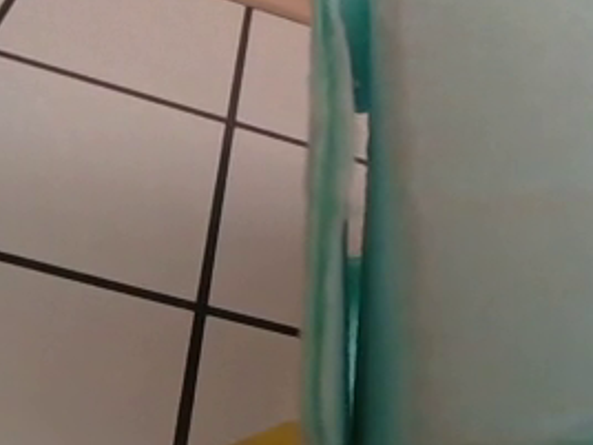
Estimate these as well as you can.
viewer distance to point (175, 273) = 0.285 m
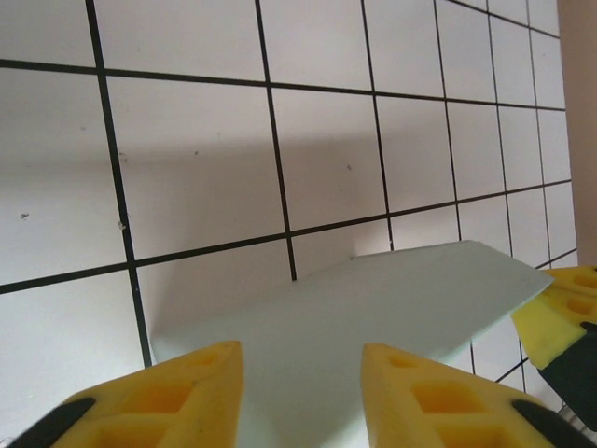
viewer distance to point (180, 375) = 0.072 m
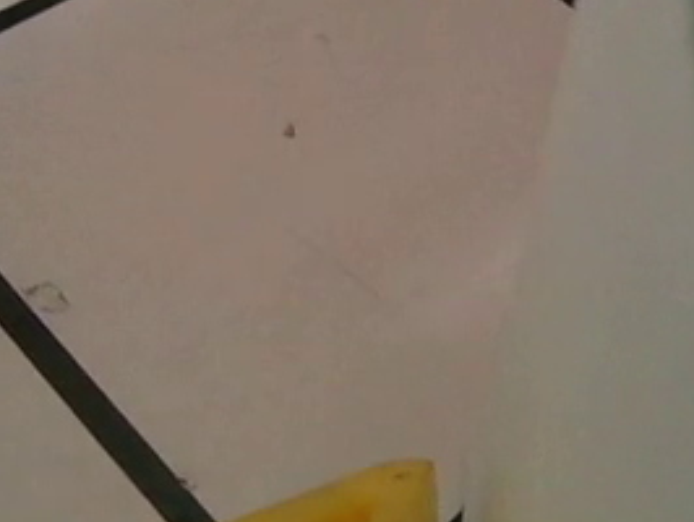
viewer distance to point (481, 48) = 0.162 m
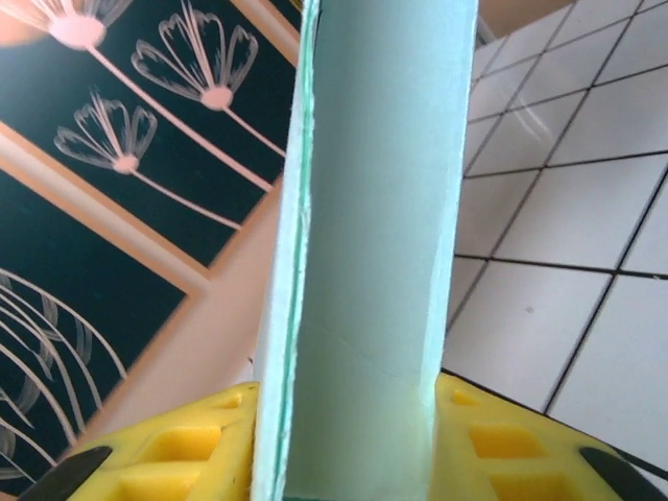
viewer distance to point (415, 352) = 0.082 m
